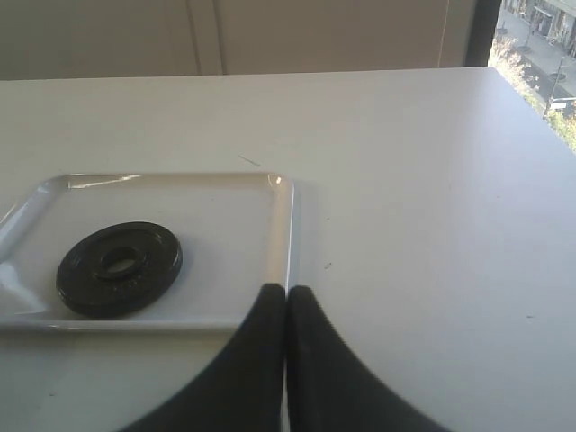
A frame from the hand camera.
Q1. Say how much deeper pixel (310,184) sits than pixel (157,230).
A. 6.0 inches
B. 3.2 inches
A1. B

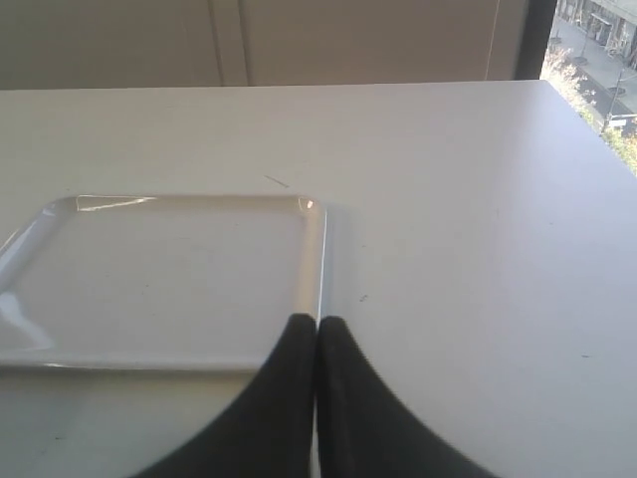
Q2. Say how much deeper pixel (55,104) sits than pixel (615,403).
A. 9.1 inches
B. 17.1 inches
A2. B

